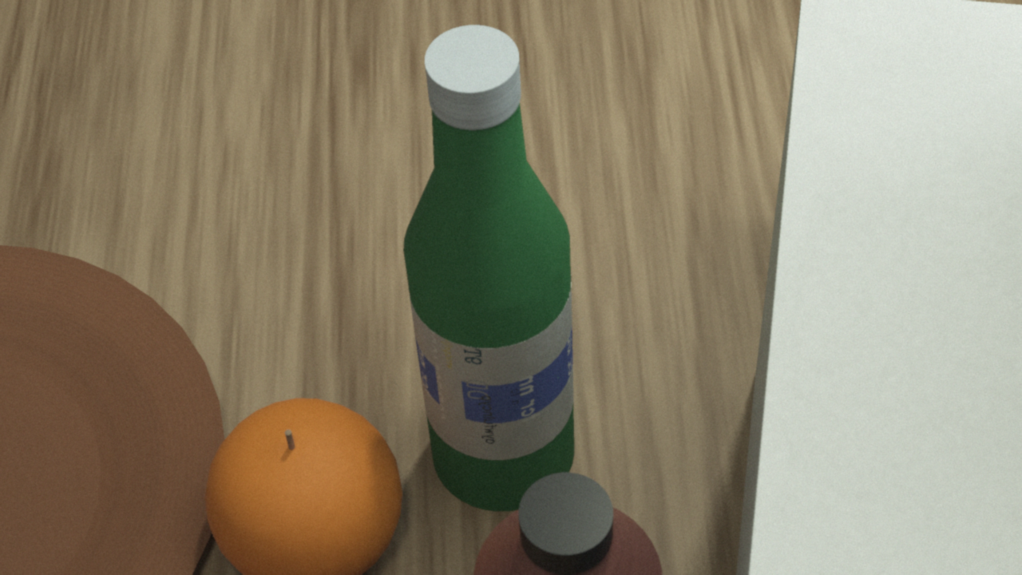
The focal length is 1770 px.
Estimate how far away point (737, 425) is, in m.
0.746
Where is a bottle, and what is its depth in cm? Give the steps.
Position in the image: (489, 283)
Edge pixels: (406, 271), (570, 265)
Apparent size = √((570 - 406)² + (271 - 265)²) = 164 px
Physical size ≈ 5.8 cm
Depth = focal length × physical size / apparent size = 1770 × 5.8 / 164 = 62.6 cm
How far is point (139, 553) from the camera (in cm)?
70.7
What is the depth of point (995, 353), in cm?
49.3
